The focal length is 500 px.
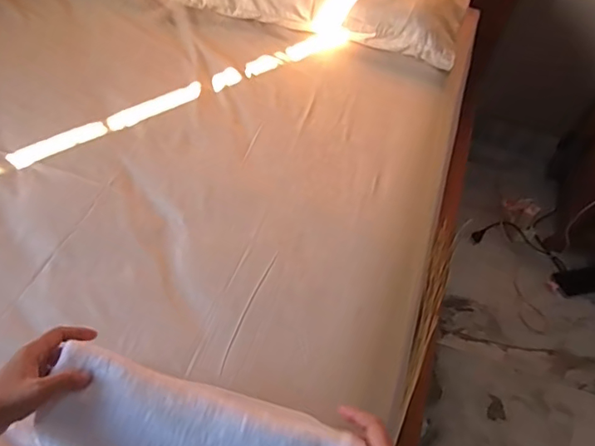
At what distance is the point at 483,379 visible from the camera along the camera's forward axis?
49.25 inches

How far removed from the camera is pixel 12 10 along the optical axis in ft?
3.82

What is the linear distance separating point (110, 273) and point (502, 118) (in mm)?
1567

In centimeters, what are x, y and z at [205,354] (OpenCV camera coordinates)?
(-12.3, 17.4, 64.9)

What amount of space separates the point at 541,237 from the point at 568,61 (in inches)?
20.33

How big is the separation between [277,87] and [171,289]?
0.52 meters

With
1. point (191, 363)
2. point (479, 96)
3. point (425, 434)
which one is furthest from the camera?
point (479, 96)

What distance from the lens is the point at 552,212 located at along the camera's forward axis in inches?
67.45

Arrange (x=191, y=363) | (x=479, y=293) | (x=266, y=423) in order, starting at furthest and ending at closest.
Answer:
1. (x=479, y=293)
2. (x=191, y=363)
3. (x=266, y=423)

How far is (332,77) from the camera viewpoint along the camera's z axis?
1.09 meters

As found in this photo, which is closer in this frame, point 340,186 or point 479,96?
point 340,186

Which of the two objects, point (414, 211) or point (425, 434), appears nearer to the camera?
point (414, 211)

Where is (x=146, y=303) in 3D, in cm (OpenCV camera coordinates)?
(-21.5, 11.4, 68.5)

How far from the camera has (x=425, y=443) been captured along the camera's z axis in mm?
1136

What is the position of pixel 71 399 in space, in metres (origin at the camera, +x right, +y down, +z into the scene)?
(-0.236, 0.184, 0.492)

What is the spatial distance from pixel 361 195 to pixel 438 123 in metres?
0.30

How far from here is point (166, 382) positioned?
1.682 ft

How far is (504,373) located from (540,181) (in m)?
0.78

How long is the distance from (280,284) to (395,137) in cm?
41.6

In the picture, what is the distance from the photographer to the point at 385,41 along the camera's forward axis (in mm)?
1151

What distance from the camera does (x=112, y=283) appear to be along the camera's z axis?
0.70m

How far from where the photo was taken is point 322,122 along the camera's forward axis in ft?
3.24

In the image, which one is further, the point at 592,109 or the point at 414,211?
the point at 592,109
